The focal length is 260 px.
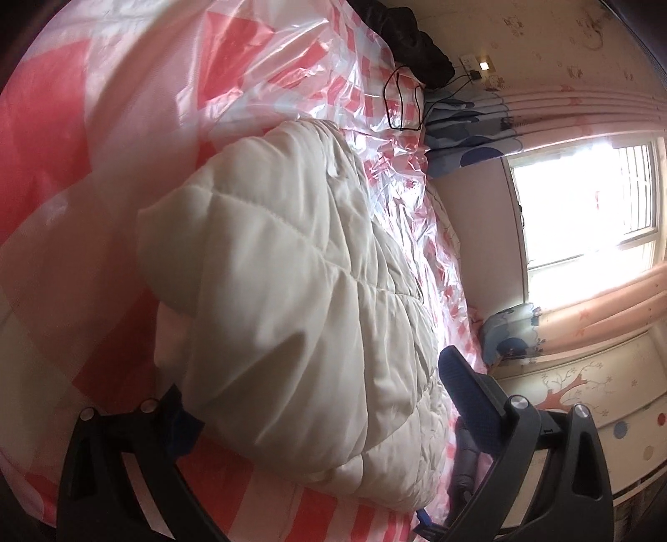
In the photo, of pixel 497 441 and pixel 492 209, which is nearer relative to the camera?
pixel 497 441

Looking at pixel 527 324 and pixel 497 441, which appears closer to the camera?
pixel 497 441

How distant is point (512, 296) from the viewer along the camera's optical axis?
1222 millimetres

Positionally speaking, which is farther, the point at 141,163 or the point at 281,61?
the point at 281,61

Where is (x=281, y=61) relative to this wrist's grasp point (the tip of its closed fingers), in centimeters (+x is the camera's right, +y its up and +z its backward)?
(-3.6, 18.9, -0.2)

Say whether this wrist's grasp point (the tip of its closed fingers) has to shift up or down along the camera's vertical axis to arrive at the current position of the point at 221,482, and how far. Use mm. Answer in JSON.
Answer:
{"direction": "down", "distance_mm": 69}

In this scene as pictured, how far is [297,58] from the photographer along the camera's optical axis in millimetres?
147

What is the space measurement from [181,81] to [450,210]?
3.989 feet

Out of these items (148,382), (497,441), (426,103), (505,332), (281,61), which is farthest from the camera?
(505,332)

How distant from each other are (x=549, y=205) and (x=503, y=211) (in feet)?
1.307

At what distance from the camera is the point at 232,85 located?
110mm

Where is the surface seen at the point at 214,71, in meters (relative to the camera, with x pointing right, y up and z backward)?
(-0.058, 0.102, -0.086)

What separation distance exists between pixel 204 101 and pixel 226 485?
7.69 inches

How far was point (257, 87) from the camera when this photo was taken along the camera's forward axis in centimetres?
13.7

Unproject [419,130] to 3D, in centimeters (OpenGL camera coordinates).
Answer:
(28.9, 49.7, -73.6)

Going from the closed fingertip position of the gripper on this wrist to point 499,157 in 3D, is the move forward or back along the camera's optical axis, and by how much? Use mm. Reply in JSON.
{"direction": "forward", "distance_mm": 753}

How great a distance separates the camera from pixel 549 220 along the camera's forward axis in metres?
1.059

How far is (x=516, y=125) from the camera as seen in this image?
2.345 ft

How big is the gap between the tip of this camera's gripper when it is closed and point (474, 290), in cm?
139.3

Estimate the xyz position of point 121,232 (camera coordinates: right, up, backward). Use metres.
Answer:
(-0.078, 0.017, -0.071)

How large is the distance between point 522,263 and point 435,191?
66.1 cm

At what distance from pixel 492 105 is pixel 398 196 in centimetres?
65.1

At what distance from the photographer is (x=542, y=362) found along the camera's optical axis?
1.304 metres

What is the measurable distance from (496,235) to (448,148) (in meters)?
0.507

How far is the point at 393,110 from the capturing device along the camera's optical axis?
0.605 metres

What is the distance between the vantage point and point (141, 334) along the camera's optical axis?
0.083 meters

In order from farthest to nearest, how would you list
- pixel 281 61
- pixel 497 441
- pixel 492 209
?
pixel 492 209, pixel 281 61, pixel 497 441
